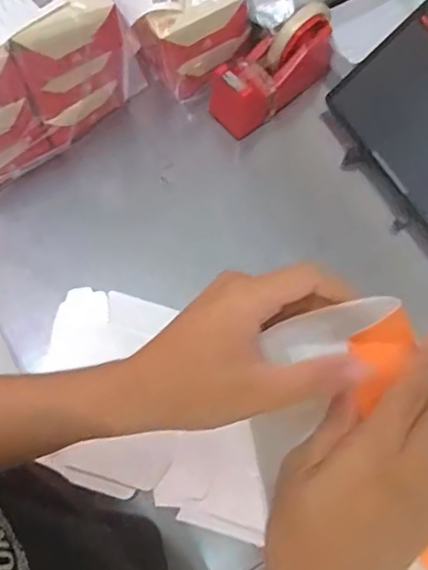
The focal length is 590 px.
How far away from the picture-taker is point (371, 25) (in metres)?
0.727

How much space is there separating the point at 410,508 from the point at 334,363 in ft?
0.298

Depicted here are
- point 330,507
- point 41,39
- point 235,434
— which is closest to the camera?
point 330,507

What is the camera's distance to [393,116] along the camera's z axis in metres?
0.663

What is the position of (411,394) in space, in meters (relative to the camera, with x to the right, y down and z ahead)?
(0.107, 0.058, 0.324)

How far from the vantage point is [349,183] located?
703 millimetres

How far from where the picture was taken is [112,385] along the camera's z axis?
0.346 meters

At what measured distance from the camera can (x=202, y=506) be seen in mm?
575

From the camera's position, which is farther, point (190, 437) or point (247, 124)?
point (247, 124)

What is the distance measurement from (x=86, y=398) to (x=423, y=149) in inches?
19.32

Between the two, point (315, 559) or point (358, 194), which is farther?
point (358, 194)

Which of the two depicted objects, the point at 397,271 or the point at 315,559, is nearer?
the point at 315,559

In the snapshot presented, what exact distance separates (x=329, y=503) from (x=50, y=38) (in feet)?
1.510

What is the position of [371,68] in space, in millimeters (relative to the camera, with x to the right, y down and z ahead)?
(181, -250, 660)

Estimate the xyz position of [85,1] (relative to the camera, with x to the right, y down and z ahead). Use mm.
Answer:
(-122, -270, 535)

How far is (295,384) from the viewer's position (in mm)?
312

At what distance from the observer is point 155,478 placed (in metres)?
0.578

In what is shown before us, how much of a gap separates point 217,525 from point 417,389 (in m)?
0.317

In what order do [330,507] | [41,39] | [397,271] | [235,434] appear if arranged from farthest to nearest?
[397,271] > [235,434] > [41,39] > [330,507]

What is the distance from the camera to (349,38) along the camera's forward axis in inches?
28.78

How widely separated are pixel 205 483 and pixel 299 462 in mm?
272

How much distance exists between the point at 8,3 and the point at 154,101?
0.756 ft

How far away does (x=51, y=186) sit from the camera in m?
0.708
